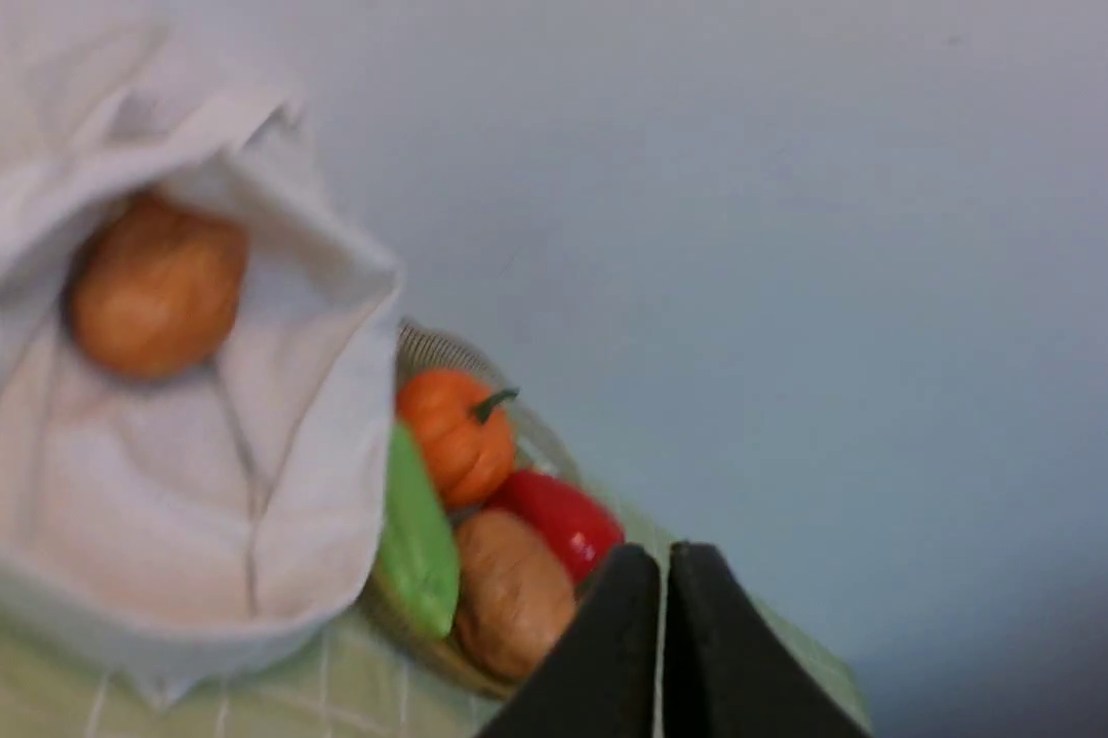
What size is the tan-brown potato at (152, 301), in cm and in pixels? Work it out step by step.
Physical size ≈ 7.1 cm
Edges: (126, 377), (185, 209)
Size in pixels = √((185 - 126)² + (377 - 209)²) = 178 px
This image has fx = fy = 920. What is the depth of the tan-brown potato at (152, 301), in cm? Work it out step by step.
Distance = focal length · physical size / size in pixels = 920 · 7.1 / 178 = 36.7 cm
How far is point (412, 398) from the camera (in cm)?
49.2
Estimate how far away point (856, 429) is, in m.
0.731
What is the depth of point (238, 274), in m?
0.406
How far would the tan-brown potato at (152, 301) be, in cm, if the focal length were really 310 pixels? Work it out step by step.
Distance = focal length · physical size / size in pixels = 310 · 7.1 / 178 = 12.4 cm
